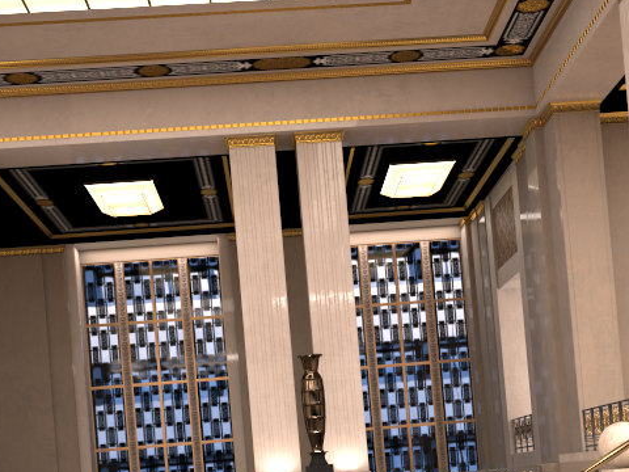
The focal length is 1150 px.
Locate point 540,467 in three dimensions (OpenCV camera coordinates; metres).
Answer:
(3.51, 3.54, 17.52)

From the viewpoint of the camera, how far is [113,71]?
17.8m

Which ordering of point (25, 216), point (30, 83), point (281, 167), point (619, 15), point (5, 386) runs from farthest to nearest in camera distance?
point (5, 386) → point (25, 216) → point (281, 167) → point (30, 83) → point (619, 15)

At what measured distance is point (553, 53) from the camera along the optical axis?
678 inches

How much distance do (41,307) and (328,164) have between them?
8882 mm

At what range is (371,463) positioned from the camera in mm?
24587

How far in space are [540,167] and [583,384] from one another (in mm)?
3561

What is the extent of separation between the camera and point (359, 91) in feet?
60.3

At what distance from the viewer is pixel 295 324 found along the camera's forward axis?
24505 mm

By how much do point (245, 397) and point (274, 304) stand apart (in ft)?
22.4

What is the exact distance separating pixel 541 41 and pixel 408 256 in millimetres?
8554

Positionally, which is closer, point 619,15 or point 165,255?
point 619,15

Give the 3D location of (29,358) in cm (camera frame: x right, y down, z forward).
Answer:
(-593, 254, 2419)

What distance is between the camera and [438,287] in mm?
25441

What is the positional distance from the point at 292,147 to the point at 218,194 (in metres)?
3.62

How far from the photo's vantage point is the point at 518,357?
2256 cm

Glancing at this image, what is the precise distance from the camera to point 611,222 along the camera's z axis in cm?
1826

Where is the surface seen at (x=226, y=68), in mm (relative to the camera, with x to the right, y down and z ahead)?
(-1308, -2430, 18040)

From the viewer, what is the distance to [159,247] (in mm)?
25405

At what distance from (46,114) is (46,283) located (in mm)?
7172

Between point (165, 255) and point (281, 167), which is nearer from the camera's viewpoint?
point (281, 167)

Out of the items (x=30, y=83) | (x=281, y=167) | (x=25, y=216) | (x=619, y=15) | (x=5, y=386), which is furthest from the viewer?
(x=5, y=386)
